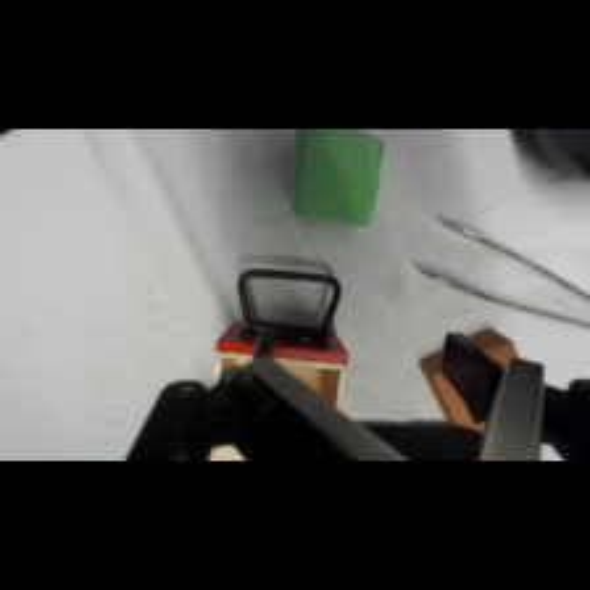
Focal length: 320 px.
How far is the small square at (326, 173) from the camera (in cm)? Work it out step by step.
Real span ≈ 7.6 cm
Opposite edges: (299, 170), (377, 181)
Span in the image = √((377 - 299)² + (181 - 170)²) = 79 px
Distance from the camera = focal length · real span / span in the image = 320 · 7.6 / 79 = 30.8 cm
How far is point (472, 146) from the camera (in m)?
0.32
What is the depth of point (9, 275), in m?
0.35
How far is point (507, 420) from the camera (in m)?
0.08
